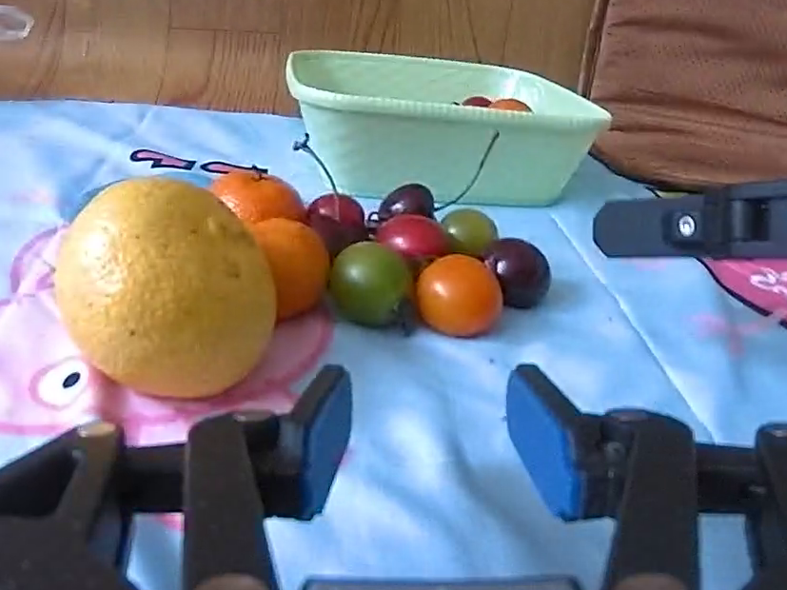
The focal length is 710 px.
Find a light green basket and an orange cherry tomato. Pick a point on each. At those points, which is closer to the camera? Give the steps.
Light green basket: pixel (383, 119), depth: about 33.7 cm
Orange cherry tomato: pixel (457, 286), depth: about 24.7 cm
Compare the depths: 24.7 < 33.7
Answer: orange cherry tomato
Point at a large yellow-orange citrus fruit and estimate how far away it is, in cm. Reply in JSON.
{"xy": [166, 283], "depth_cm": 17.0}
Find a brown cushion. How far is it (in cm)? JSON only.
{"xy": [753, 46], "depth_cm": 57.0}
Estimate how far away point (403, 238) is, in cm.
27.1
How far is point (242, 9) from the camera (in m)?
0.517
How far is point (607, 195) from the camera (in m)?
0.421
